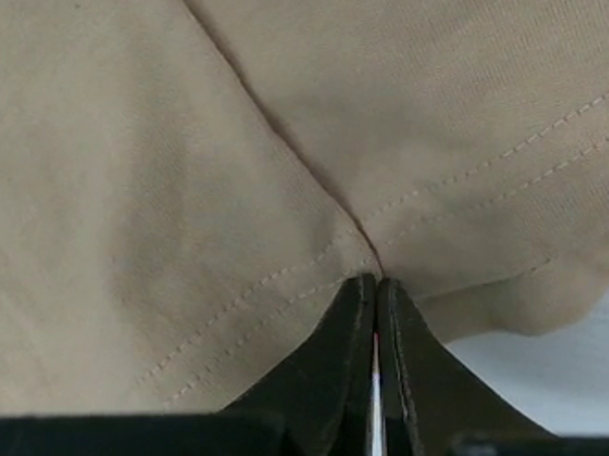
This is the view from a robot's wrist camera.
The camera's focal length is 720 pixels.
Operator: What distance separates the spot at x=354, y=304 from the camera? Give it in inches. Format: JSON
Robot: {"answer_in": 4.9}
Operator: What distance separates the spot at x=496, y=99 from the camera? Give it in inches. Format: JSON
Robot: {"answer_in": 4.9}
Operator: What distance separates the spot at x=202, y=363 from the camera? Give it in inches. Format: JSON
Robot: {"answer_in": 6.4}
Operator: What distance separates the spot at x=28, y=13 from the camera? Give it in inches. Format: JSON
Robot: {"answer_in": 5.4}
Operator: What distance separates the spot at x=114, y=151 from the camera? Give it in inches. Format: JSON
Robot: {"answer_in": 5.7}
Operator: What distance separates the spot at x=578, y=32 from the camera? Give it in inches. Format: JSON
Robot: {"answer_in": 4.6}
